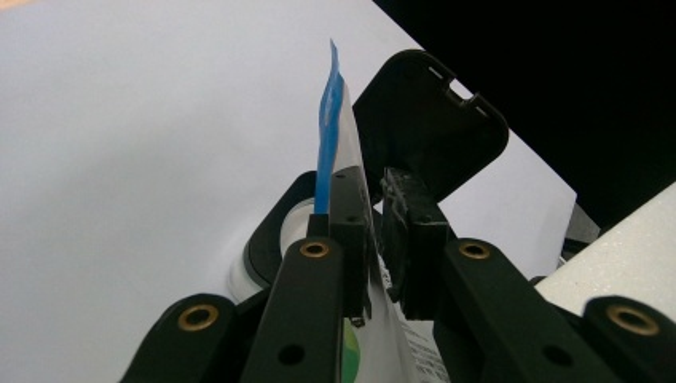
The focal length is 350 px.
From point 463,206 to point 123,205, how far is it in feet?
0.983

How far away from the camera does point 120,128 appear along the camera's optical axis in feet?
0.813

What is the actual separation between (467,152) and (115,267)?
21.7cm

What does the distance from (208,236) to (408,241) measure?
0.634ft

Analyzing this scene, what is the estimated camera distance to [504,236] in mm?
362

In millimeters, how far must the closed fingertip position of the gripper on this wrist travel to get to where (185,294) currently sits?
166

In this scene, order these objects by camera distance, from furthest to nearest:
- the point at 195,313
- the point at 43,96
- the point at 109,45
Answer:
the point at 109,45 > the point at 43,96 > the point at 195,313

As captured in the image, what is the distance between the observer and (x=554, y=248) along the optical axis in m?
0.387

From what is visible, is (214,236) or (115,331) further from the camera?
(214,236)

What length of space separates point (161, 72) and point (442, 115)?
0.757ft

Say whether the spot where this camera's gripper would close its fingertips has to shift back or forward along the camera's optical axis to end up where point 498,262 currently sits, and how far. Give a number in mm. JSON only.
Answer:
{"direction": "back", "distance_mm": 41}

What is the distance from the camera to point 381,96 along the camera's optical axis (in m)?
0.179

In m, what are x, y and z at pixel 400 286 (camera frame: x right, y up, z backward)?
(0.016, -0.024, -0.086)

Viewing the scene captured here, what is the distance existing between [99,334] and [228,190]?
0.118m

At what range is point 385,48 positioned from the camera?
1.356 feet

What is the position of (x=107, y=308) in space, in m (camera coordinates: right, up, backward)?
(-0.135, -0.069, -0.201)

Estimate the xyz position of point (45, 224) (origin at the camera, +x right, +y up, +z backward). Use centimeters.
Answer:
(-17.6, -2.0, -20.6)

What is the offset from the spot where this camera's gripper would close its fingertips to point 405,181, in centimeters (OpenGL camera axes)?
(1.0, 0.5, 1.0)

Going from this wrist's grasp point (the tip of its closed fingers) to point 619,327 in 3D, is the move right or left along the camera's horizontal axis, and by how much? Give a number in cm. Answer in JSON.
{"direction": "right", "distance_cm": 3.7}

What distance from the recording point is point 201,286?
0.227 meters

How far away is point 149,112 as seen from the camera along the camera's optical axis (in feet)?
0.858

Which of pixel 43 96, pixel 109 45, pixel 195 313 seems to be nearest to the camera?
pixel 195 313

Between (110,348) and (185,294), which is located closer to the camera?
(110,348)

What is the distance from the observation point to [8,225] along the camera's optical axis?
0.653ft

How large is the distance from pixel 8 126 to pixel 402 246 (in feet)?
0.883

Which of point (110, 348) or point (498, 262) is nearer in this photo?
point (498, 262)

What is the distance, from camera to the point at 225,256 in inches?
9.48
